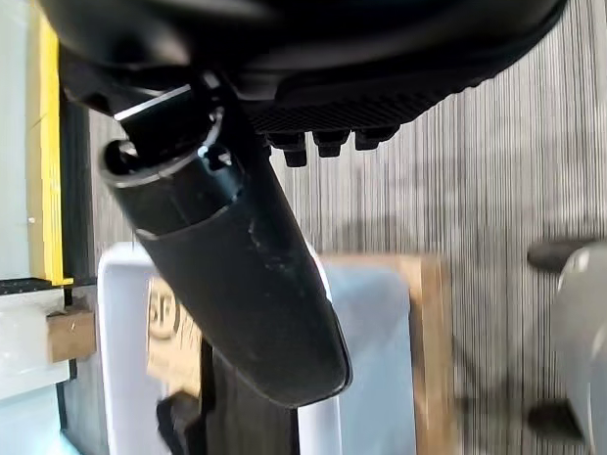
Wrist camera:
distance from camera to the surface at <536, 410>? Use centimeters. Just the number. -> 51.1
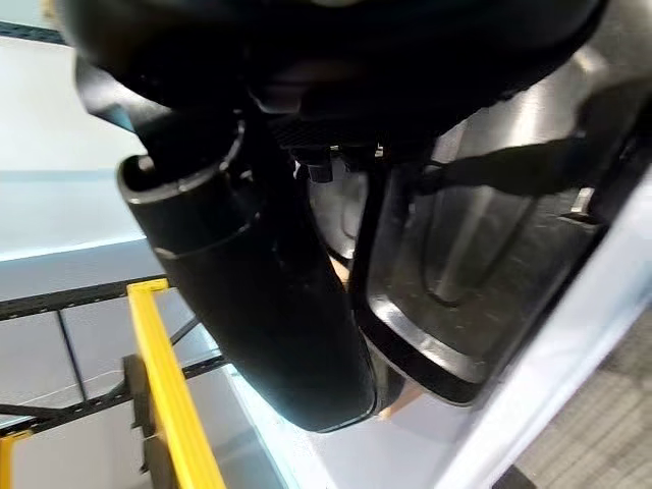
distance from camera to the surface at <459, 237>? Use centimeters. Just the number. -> 23.8
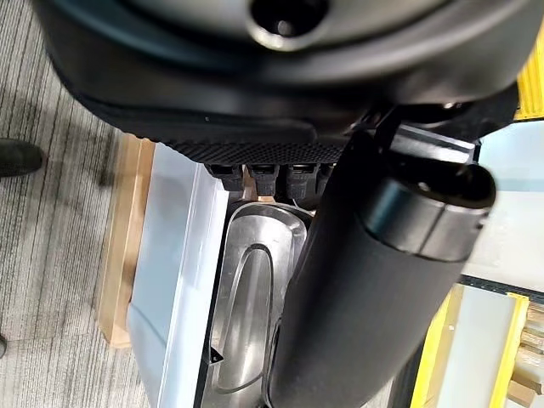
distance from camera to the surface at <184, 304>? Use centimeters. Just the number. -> 23.6
